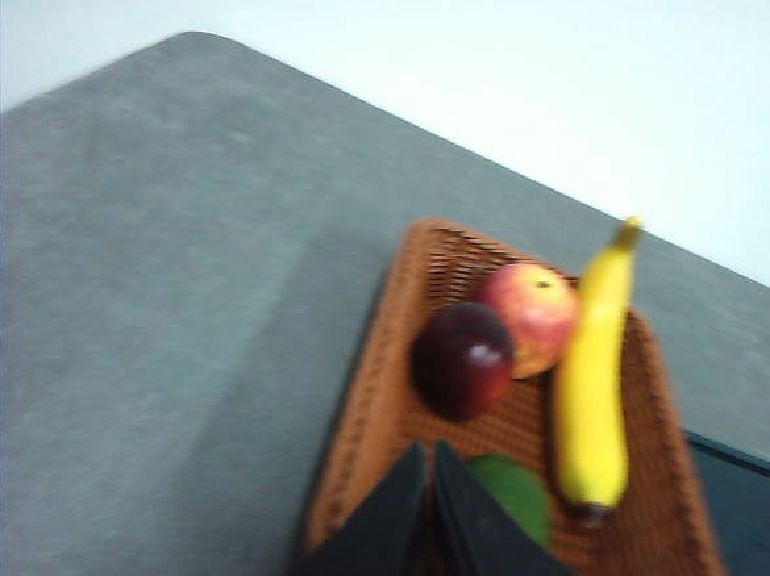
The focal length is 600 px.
Operator: If a scanner swept across the photo starting from its left edge, which would it reach first, the dark red fruit at [462, 351] or the banana?
a: the banana b: the dark red fruit
Robot: b
Operator: Viewed upside down, would the dark red fruit at [462, 351] look higher in the photo than the banana?
a: yes b: no
Robot: b
Operator: Mirror the photo across its vertical centre line. From the banana, which way is the dark red fruit at [462, 351] now, left or right?
a: right b: left
Robot: a
Operator: If you slide a card upward over the picture from the bottom, which of the banana or the dark red fruit at [462, 351] disappears sooner?
a: the dark red fruit b: the banana
Robot: b
